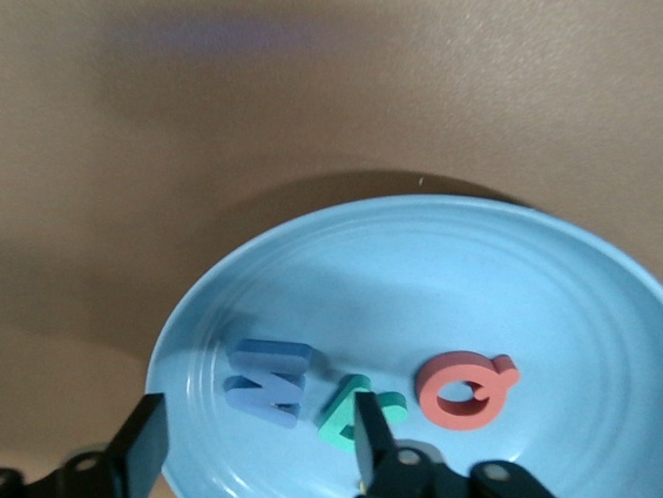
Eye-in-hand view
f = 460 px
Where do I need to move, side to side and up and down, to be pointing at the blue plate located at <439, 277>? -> 2.5 inches to the right / 1.9 inches up
